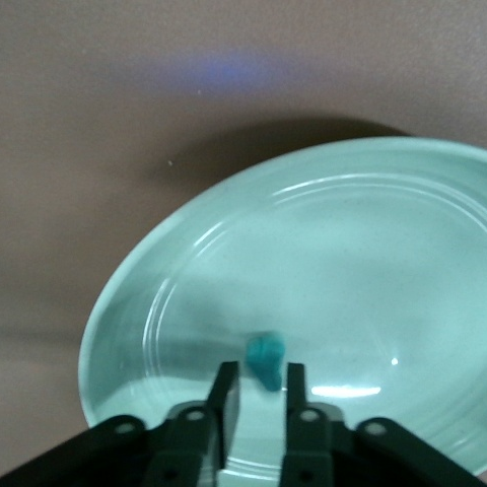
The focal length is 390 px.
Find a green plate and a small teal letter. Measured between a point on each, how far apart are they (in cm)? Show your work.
Green plate: pixel (369, 294), depth ≈ 15.3 cm
Small teal letter: pixel (265, 359), depth ≈ 15.3 cm
Offset in the image plane ≈ 4.8 cm
Depth offset = 15.3 - 15.3 = 0.0 cm
Total distance = sqrt(offset in the image plane^2 + depth offset^2) = sqrt(4.8^2 + 0.0^2) = 4.8 cm
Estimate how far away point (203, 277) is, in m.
0.138
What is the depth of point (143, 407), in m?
0.155
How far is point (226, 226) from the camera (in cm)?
12.8
